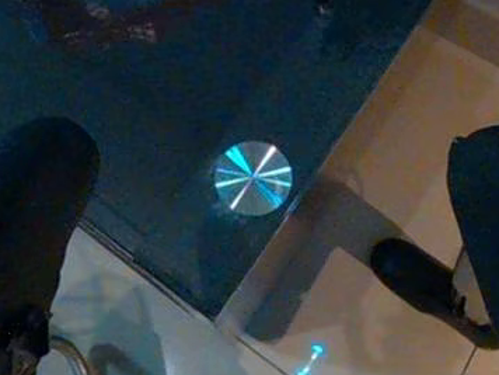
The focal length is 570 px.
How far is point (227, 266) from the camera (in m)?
0.198
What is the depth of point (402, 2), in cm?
23.4
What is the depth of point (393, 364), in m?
0.694
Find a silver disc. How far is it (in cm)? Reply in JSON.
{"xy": [254, 176], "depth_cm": 20.9}
